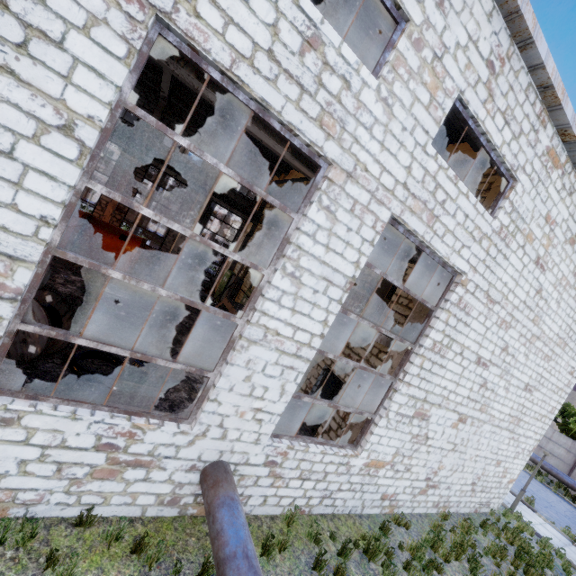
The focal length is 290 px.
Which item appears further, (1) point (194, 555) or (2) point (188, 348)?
(2) point (188, 348)

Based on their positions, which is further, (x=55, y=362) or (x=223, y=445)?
(x=55, y=362)

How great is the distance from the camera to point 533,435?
38.8ft

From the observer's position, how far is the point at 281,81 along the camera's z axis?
4.04 metres

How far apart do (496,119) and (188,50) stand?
606 centimetres

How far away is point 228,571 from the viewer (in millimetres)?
3861

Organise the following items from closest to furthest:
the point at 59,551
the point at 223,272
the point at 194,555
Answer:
the point at 59,551, the point at 194,555, the point at 223,272

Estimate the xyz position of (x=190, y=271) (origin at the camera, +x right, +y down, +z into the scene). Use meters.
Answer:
(-6.52, -1.11, 19.23)

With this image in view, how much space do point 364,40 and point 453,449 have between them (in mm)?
12175

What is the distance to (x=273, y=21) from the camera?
3.79 metres

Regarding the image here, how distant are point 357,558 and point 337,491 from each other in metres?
1.28

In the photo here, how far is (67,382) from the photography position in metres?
6.60

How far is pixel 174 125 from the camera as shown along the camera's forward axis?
62.5ft

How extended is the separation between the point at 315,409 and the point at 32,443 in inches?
340

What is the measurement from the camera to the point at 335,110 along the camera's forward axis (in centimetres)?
448

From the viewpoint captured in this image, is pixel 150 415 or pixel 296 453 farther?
pixel 296 453

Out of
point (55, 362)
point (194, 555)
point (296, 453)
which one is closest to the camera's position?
point (194, 555)

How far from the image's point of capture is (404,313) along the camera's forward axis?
8812mm

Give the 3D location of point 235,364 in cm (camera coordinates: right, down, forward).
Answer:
(-92, 132, 501)

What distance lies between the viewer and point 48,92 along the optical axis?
3.10m

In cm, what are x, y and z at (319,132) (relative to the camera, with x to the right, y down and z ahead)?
(50, -242, 448)

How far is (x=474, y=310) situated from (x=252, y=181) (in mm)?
18715

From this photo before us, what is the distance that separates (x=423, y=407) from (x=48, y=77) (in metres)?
9.60
